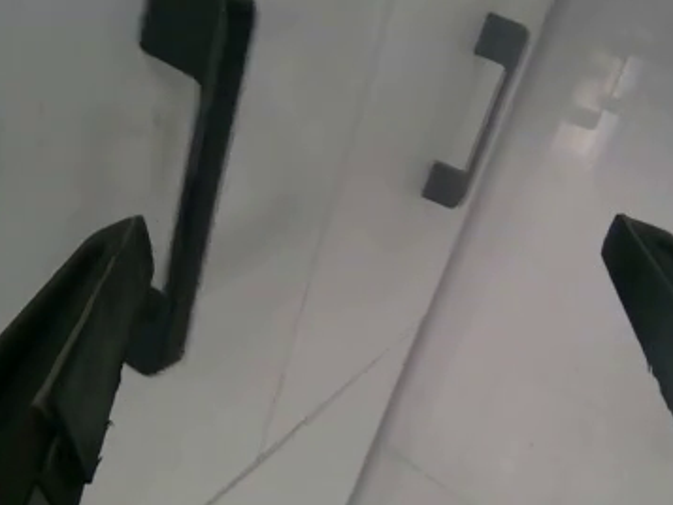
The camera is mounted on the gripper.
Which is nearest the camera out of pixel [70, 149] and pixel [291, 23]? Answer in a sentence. Out of pixel [70, 149] and pixel [291, 23], closest to the camera is pixel [70, 149].
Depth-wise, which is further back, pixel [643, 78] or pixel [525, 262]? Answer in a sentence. In terms of distance to the camera, between pixel [643, 78] and pixel [525, 262] the larger belongs to pixel [525, 262].
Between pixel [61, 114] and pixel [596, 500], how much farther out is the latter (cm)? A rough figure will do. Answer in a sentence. In this image, pixel [596, 500] is behind pixel [61, 114] by roughly 45 cm.
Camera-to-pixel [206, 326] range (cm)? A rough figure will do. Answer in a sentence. Measured from the camera, pixel [206, 326] is 23 cm away.
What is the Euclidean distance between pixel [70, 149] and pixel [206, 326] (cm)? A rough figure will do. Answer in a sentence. Going straight from pixel [70, 149] to pixel [206, 326] covers 10 cm.
